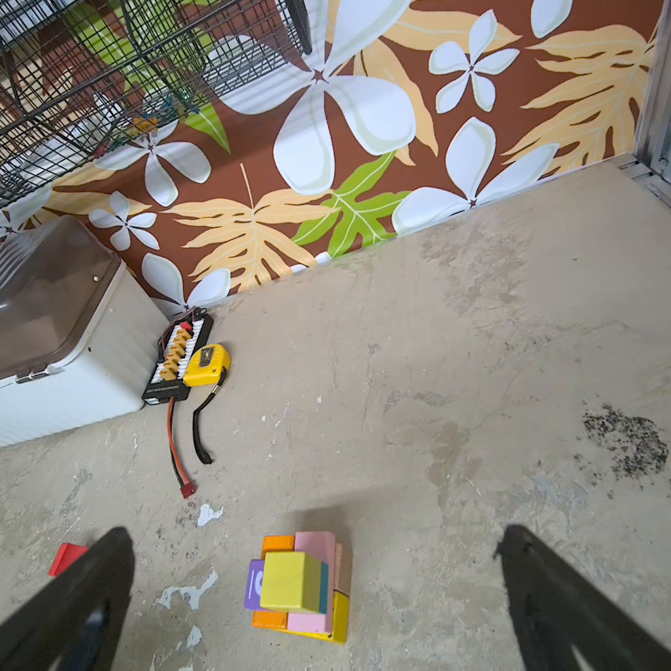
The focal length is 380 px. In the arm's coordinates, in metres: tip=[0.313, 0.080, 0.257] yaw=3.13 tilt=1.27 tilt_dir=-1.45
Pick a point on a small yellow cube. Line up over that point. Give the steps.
Small yellow cube: at (291, 571)
Spot straight below the gripper: (451, 660)
Offset right in the picture ≈ -0.079 m
Offset up in the picture ≈ 0.038 m
Picture right, in the arm's axes = (cos(yaw), sin(yaw)) = (cos(3.13), sin(3.13)) = (-1.000, 0.012)
Picture up, in the arm's axes = (-sin(yaw), cos(yaw)) = (-0.012, -1.000)
Move = offset right × picture right + offset up × picture up = -0.079 × (-1.000, 0.012) + 0.038 × (-0.012, -1.000) = (0.079, -0.039) m
New position = tip + move = (0.313, 0.080) + (0.079, -0.039) = (0.392, 0.041) m
Length of the move = √(0.079² + (-0.039)²) = 0.088 m
Lined up already (within 0.02 m)? 0.088 ≥ 0.02, so no
